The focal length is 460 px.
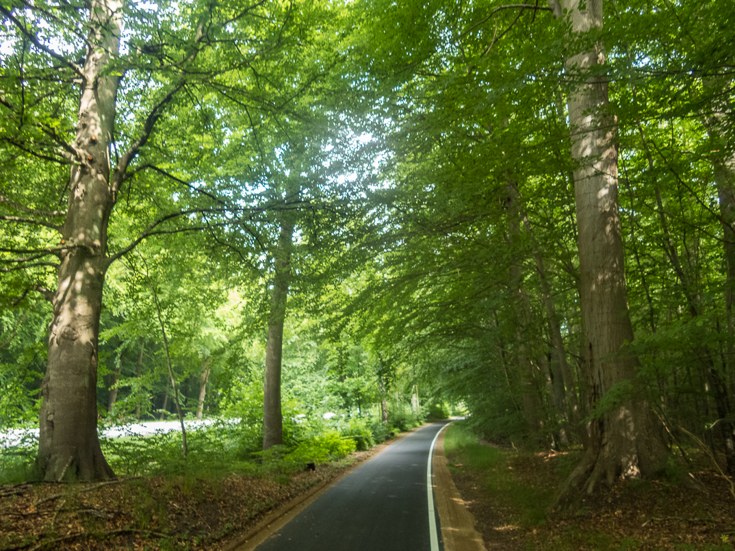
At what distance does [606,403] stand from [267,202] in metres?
6.53

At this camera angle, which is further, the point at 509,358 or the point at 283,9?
the point at 509,358

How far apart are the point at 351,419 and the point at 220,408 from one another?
33.6ft

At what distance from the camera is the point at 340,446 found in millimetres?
17287

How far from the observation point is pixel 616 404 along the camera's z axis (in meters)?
6.53

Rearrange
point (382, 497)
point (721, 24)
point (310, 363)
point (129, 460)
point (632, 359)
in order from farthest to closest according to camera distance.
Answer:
point (310, 363) > point (382, 497) > point (129, 460) > point (632, 359) > point (721, 24)

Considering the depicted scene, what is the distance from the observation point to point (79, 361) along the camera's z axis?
6904 mm

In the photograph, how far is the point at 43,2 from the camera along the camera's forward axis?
582 centimetres

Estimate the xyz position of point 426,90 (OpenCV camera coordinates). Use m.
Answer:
(1.27, -3.97, 9.69)

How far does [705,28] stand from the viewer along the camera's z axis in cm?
557

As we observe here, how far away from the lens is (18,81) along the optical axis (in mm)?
5834

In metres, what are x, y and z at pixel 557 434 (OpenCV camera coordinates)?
(6.24, 5.21, 14.98)

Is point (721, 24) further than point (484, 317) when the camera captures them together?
No

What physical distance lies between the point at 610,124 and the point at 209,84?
21.3 ft

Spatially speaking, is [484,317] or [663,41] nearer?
[663,41]

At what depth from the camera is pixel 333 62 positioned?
9.18 m

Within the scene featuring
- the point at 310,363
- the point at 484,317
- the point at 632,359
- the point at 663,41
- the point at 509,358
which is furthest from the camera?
the point at 310,363

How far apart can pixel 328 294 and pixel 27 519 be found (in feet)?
28.7

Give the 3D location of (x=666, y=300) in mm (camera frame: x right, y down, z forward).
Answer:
(5209, 438, 7868)

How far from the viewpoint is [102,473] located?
7.00 metres

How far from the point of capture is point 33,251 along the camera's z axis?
6.24 m

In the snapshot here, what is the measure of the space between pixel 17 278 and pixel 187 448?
17.2 ft

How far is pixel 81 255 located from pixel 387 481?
960 cm
